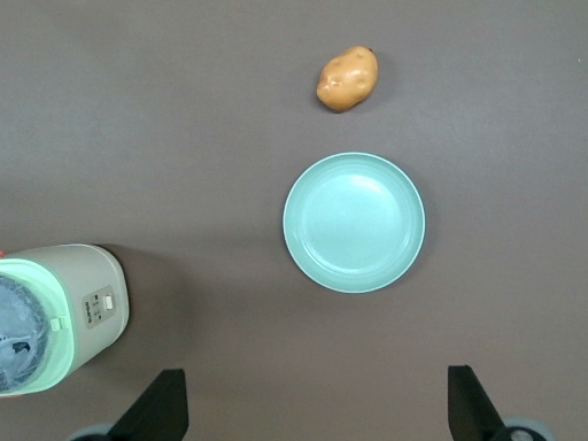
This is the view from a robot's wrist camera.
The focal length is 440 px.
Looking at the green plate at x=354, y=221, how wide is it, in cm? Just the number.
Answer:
19.9
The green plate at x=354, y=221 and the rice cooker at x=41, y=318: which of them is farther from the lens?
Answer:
green plate
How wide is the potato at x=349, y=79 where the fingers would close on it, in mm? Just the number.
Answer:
92
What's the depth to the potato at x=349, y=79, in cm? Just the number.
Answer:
57.6
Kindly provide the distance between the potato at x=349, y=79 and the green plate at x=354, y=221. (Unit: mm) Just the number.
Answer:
194
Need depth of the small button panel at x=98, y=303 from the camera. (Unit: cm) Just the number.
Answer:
57.1
